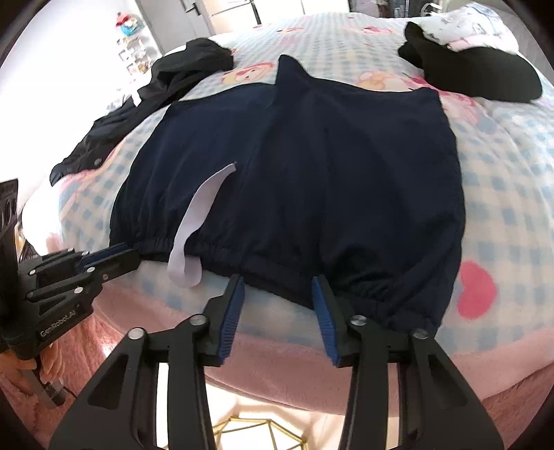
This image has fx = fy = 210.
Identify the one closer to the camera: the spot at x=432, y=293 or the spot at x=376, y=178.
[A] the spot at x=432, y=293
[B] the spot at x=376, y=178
[A]

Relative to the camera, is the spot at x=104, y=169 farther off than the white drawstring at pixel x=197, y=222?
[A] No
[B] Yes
[B]

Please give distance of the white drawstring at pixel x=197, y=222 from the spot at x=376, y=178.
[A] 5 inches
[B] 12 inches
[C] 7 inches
[A]

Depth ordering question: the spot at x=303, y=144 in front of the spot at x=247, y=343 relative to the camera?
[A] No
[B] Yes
[A]

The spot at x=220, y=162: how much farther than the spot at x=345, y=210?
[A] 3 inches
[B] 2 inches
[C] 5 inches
[B]

